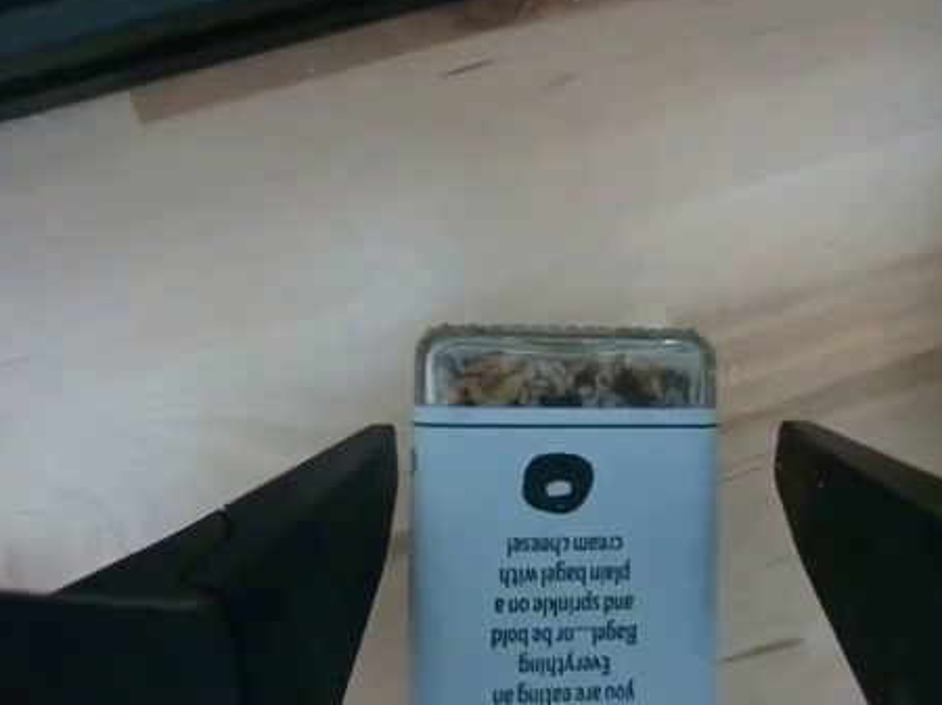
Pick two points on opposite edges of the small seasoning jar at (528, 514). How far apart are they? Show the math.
Physical size ≈ 3.7 cm
Opposite edges: (411, 514), (714, 514)
Apparent size = 714 - 411 = 303 px
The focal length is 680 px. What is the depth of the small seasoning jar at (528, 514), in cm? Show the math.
Depth = focal length · physical size / apparent size = 680 · 3.7 / 303 = 8.3 cm
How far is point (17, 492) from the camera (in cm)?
11.4
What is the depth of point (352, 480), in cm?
8.5
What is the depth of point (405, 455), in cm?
12.0
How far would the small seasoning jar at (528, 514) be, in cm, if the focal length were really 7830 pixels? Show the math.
Depth = focal length · physical size / apparent size = 7830 · 3.7 / 303 = 95.6 cm
